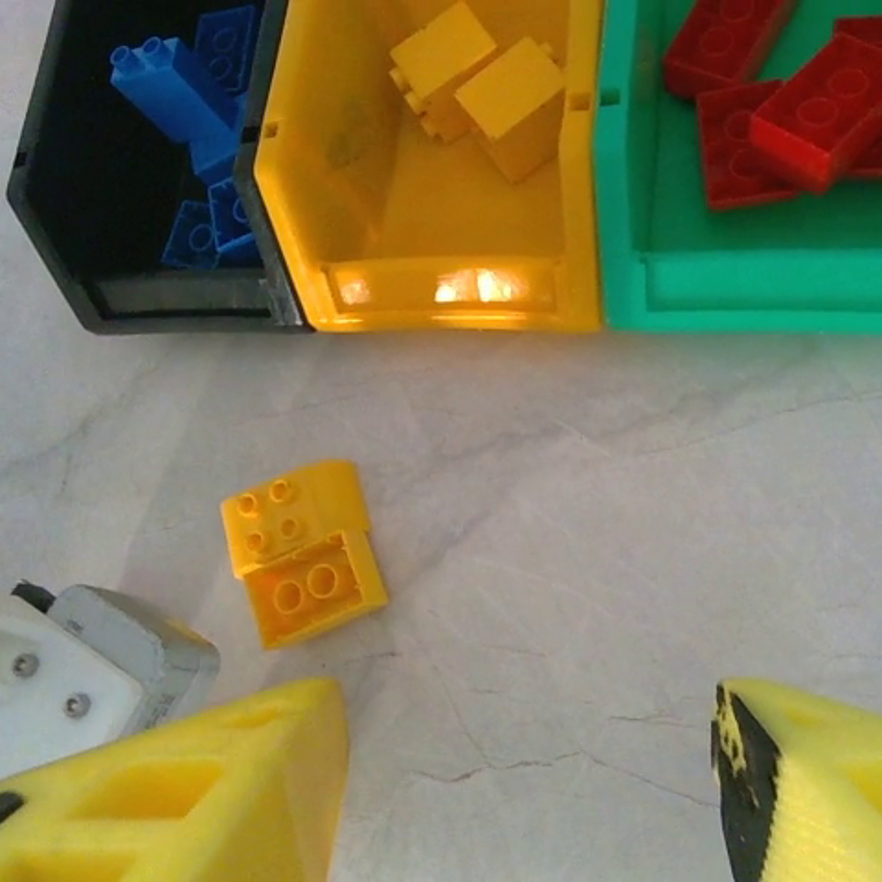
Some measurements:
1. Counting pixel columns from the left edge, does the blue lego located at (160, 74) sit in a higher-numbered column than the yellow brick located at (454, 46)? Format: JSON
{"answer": "no"}
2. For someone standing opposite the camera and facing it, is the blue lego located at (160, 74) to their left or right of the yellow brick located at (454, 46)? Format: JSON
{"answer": "right"}
